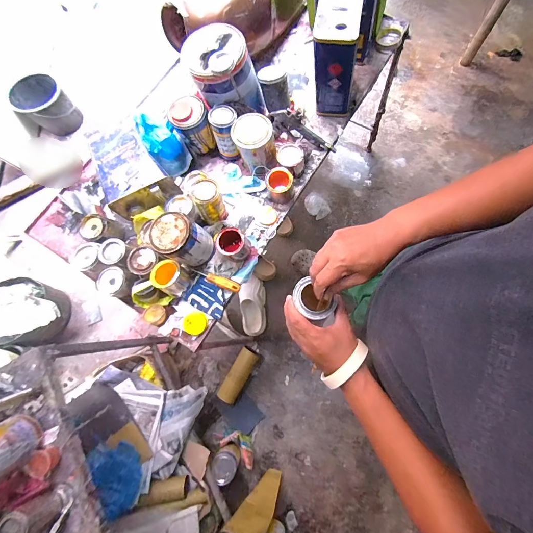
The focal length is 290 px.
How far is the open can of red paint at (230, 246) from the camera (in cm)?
73.9
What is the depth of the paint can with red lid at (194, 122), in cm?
80.9
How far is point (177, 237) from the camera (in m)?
0.654
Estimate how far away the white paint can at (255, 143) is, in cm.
78.8
